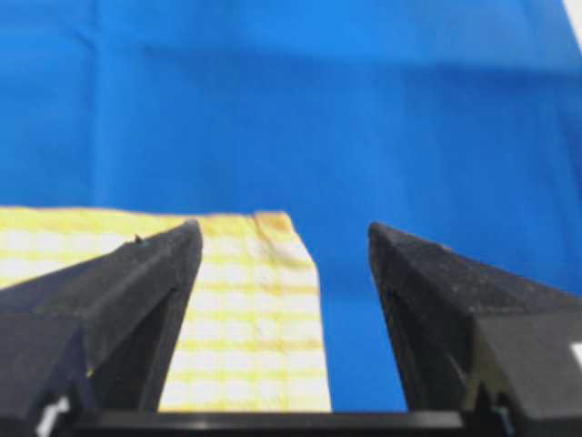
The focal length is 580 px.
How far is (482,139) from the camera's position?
340 millimetres

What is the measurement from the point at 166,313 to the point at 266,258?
0.463ft

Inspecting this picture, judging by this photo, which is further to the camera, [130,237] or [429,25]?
[429,25]

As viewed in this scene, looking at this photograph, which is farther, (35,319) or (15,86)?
(15,86)

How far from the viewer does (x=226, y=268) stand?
269 millimetres

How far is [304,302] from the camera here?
0.275 m

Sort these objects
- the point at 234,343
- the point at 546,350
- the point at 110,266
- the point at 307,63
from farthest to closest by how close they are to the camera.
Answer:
1. the point at 307,63
2. the point at 234,343
3. the point at 110,266
4. the point at 546,350

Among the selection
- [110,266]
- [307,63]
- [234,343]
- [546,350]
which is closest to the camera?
[546,350]

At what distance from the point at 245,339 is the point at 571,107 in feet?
0.844

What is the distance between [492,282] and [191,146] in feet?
0.705

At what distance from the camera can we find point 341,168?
1.026 feet

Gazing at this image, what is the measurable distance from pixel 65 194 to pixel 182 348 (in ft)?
0.305

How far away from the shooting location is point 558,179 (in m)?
0.340

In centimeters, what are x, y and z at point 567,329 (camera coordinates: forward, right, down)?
(8.9, 4.4, 1.8)

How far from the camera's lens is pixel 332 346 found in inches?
10.84

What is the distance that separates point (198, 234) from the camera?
0.157 metres

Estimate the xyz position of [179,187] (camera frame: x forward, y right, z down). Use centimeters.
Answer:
(28.9, -5.0, -1.4)

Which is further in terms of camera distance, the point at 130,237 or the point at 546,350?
the point at 130,237

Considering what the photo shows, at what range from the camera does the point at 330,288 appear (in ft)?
0.939

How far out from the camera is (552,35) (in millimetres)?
385

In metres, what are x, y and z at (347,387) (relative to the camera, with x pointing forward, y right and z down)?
(0.270, 0.031, 0.080)

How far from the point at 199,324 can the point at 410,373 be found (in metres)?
0.143

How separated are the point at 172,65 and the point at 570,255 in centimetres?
24.5
